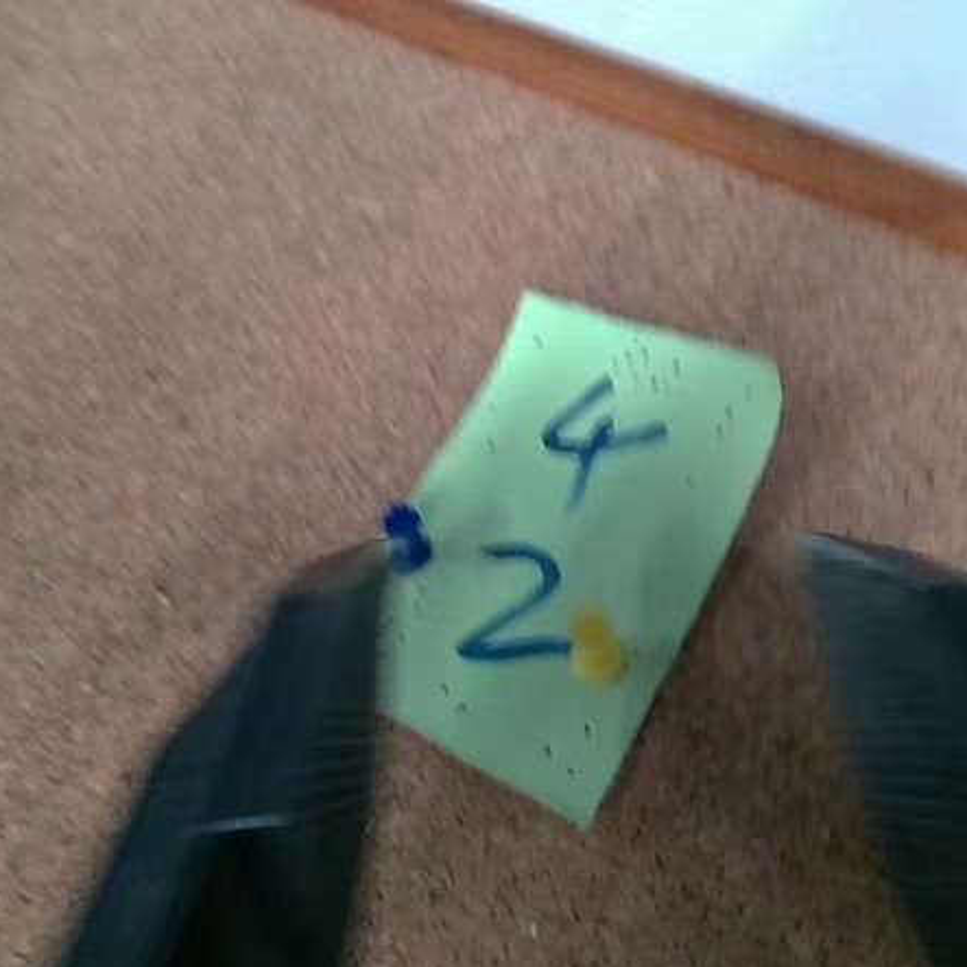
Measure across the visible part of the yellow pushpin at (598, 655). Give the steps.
Physical size ≈ 1.1 cm
Edge pixels: (598, 612), (598, 682)
Size in pixels = 682 − 612 = 70 px
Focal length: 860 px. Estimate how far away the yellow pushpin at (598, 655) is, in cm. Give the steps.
Depth = focal length × physical size ÷ size in pixels = 860 × 1.1 ÷ 70 = 13.5 cm
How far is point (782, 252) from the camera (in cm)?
16.8
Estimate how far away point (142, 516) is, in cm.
15.1
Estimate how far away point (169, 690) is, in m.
0.134
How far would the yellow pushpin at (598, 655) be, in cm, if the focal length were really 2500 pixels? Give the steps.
Depth = focal length × physical size ÷ size in pixels = 2500 × 1.1 ÷ 70 = 39.3 cm
